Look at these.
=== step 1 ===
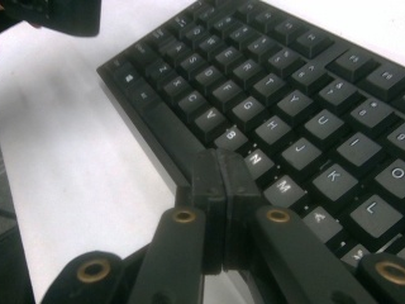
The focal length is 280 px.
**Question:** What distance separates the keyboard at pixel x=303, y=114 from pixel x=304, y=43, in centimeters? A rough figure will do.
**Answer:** 5 centimetres

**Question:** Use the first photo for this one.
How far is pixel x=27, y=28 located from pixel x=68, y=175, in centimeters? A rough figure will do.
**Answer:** 23 centimetres

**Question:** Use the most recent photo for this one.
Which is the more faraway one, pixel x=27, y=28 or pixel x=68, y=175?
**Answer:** pixel x=27, y=28

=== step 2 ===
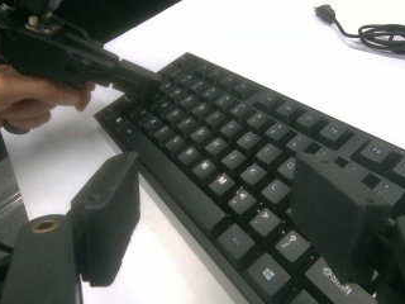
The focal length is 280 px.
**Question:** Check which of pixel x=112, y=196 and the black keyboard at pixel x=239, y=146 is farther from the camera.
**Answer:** the black keyboard at pixel x=239, y=146

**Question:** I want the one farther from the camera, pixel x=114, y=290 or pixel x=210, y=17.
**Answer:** pixel x=210, y=17

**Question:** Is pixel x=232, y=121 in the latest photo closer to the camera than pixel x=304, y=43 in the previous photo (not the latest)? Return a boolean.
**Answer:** false

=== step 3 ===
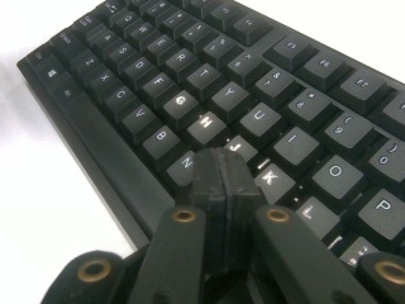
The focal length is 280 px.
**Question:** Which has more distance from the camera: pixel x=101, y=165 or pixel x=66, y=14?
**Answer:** pixel x=66, y=14

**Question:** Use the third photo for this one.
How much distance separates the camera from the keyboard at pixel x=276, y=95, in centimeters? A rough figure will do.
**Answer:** 12 centimetres

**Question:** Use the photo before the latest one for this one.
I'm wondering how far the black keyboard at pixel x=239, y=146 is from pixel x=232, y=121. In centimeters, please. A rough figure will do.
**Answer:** 3 centimetres

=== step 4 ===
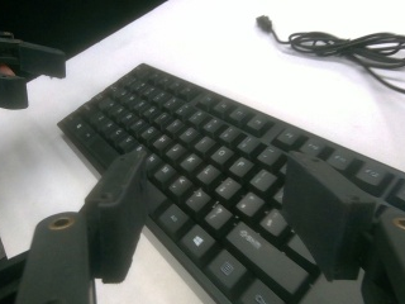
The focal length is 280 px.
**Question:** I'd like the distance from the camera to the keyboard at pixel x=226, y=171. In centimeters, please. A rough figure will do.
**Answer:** 19 centimetres

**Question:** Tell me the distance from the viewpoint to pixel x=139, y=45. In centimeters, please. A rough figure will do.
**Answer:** 42 centimetres

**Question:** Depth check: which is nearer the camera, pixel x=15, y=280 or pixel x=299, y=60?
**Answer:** pixel x=15, y=280

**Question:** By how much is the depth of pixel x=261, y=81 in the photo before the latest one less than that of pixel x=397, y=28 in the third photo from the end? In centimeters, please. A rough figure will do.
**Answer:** 13 centimetres

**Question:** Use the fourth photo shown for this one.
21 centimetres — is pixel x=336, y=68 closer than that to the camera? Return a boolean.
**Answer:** false

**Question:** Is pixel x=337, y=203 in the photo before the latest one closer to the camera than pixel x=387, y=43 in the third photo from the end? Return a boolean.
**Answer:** true

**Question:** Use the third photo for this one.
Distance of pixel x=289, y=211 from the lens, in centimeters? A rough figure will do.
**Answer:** 7 centimetres

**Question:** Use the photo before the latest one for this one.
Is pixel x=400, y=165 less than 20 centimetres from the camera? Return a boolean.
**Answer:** true

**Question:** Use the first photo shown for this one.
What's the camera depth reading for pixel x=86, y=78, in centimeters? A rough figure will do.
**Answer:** 23 centimetres

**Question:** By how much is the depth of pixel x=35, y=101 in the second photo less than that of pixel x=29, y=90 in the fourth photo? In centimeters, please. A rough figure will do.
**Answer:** 16 centimetres

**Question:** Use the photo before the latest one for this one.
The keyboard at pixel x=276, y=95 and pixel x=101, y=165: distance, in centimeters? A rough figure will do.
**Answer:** 8 centimetres

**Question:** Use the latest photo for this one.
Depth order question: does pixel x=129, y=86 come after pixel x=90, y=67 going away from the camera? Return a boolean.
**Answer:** false

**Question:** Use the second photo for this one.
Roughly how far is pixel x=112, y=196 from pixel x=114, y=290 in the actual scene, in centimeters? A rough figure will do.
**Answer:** 13 centimetres

